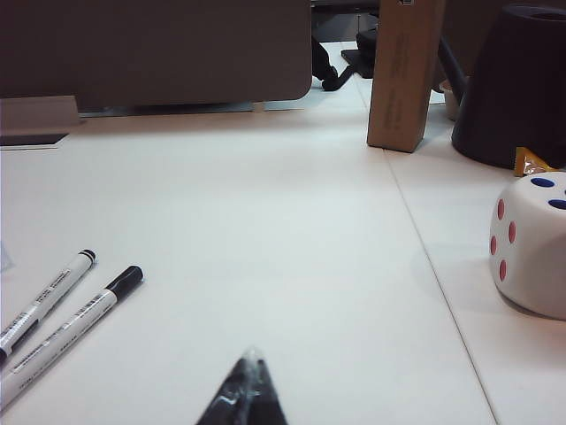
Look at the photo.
- what sideways move puts the gripper in line with the marker seen at [38, 360]?
- Best guess: 16.0 cm left.
- how much further forward from the fingertips to the marker seen at [38, 360]
- The marker seen at [38, 360] is 11.1 cm ahead.
